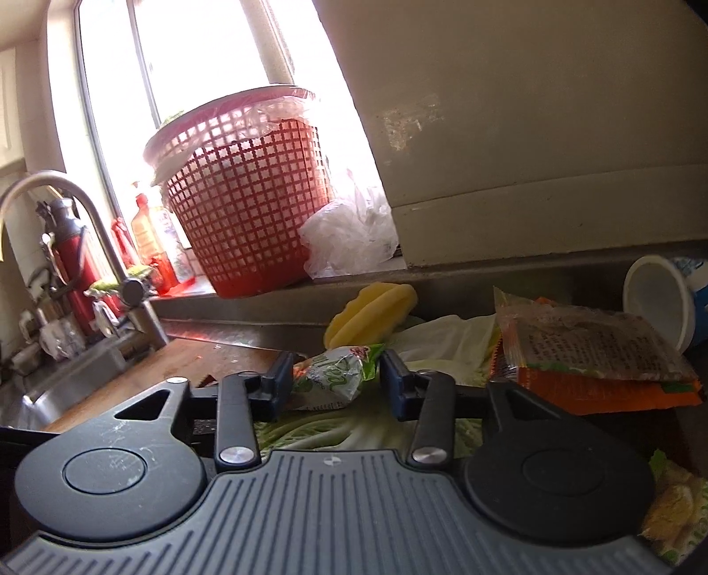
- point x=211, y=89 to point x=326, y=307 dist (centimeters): 50.3
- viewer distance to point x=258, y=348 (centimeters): 33.7
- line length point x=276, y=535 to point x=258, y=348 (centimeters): 30.9
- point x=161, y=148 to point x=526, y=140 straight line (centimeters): 34.5
